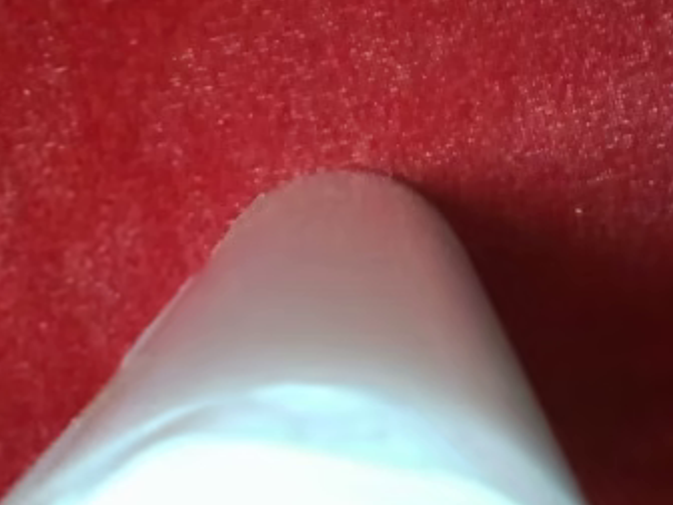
Distance of pixel column 437, row 173 from the lens?

8.7 inches.

Distance of pixel column 403, row 415 from the lens?

3.0 inches.

Distance of pixel column 329, row 389 from the lens?

3.1 inches.

